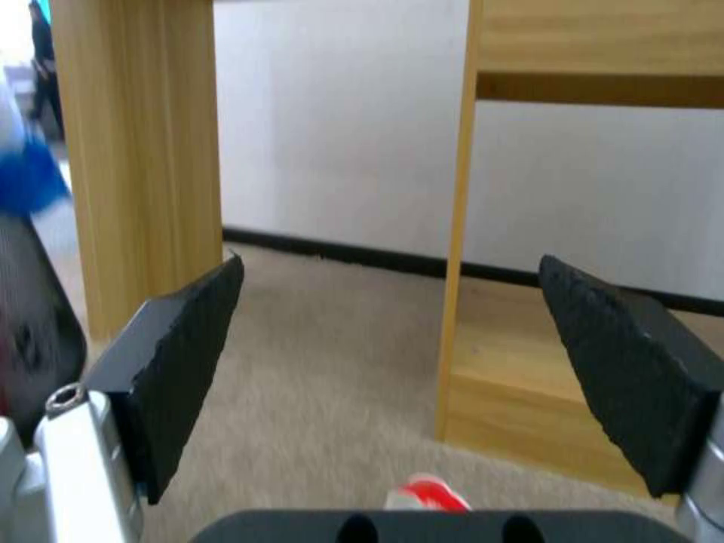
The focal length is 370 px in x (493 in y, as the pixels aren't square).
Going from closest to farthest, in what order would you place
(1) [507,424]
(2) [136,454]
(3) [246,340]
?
(2) [136,454]
(1) [507,424]
(3) [246,340]

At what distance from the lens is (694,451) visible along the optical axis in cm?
7.5

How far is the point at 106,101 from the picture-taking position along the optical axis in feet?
2.31

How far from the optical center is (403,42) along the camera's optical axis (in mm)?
1094

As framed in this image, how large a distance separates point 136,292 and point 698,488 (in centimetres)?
93.7

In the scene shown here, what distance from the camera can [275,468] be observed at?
0.52 metres

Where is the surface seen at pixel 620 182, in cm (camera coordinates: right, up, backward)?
(70.4, 18.2, -100.2)

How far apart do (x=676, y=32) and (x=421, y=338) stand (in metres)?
0.58

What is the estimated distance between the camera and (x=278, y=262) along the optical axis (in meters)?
1.21

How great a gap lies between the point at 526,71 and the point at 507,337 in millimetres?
338

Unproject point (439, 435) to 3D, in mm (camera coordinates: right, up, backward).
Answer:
(117, -190, -568)

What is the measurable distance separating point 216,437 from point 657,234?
1.15 m

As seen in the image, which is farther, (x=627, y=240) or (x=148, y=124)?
(x=627, y=240)

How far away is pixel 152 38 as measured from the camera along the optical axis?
30.80 inches

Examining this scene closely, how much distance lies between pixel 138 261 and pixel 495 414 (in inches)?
30.20

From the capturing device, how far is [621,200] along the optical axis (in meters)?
1.01

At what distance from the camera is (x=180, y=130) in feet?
2.90

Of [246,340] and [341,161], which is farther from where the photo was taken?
[341,161]

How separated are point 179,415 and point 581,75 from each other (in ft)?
1.62

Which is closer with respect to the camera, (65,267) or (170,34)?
(170,34)

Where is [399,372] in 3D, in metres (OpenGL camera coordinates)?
(0.070, -0.150, -0.723)

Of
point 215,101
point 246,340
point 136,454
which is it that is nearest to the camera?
point 136,454

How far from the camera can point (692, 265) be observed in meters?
0.99
